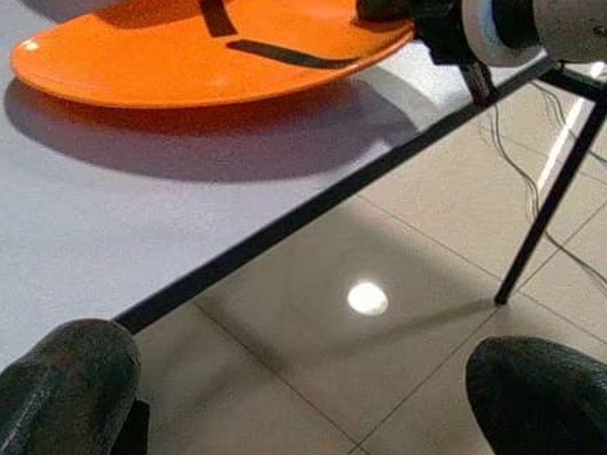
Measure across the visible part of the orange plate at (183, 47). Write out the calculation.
Physical size ≈ 20.7 cm
Edge pixels: (22, 80), (353, 14)
Size in the image = √((353 - 22)² + (80 - 14)²) = 338 px
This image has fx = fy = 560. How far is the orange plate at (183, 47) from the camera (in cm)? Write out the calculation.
Distance = focal length · physical size / size in the image = 560 · 20.7 / 338 = 34.3 cm
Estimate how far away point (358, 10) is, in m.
0.346
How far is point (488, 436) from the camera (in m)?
0.096
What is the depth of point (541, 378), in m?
0.079
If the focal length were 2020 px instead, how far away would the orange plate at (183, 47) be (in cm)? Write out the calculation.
Distance = focal length · physical size / size in the image = 2020 · 20.7 / 338 = 123.7 cm
